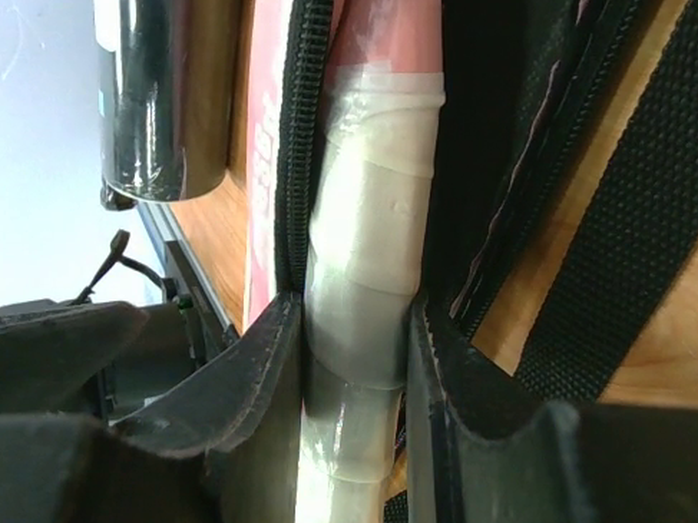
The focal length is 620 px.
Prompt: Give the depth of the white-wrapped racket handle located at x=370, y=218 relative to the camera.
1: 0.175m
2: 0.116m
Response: 2

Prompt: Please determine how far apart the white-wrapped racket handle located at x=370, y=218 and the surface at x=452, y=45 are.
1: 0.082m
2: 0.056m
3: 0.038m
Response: 2

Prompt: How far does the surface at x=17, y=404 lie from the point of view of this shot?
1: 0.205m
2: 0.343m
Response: 1

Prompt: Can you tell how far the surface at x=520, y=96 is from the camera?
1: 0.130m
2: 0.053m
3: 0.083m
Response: 1

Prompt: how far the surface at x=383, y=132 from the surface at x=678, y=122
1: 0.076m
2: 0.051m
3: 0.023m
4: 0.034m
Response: 2

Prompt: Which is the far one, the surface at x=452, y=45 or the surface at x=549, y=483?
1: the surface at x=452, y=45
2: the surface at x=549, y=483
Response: 1

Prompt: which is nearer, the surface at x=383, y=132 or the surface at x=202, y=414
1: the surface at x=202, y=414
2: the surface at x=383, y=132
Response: 1

